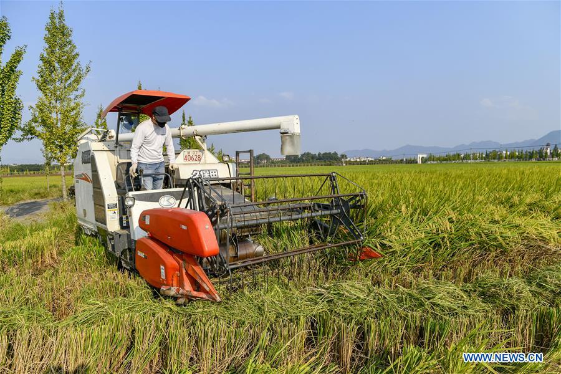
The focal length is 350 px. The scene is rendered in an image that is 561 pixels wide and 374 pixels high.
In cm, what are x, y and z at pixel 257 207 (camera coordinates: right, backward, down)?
(-31, -478, 27)

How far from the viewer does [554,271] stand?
12.9ft

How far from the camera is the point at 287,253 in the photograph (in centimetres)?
380

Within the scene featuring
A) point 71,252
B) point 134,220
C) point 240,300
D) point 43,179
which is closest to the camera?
point 240,300

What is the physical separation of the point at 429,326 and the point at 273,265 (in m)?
2.07

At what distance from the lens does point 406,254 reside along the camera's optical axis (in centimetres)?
465

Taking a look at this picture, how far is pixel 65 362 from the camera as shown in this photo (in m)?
2.64

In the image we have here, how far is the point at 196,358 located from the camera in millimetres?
2809

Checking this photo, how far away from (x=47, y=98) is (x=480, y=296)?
13619 mm

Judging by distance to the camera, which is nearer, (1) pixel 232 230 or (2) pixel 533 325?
(2) pixel 533 325

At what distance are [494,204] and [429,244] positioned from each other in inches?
74.0

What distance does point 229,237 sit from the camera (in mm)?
3461

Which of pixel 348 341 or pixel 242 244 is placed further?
pixel 242 244

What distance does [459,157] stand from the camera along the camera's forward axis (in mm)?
70125

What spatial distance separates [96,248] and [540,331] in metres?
5.51

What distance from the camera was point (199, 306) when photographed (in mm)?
3486

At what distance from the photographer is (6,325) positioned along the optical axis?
3004 millimetres

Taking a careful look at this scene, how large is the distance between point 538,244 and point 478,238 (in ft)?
2.53

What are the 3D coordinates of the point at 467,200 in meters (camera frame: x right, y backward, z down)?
(2.93, -5.57, 0.21)

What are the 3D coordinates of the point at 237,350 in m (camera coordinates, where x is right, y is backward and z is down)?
(-0.34, -2.84, 1.30)

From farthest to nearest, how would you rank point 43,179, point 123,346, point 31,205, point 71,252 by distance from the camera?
point 43,179 → point 31,205 → point 71,252 → point 123,346

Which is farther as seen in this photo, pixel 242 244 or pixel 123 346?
pixel 242 244

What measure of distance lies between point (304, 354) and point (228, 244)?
1.19 meters
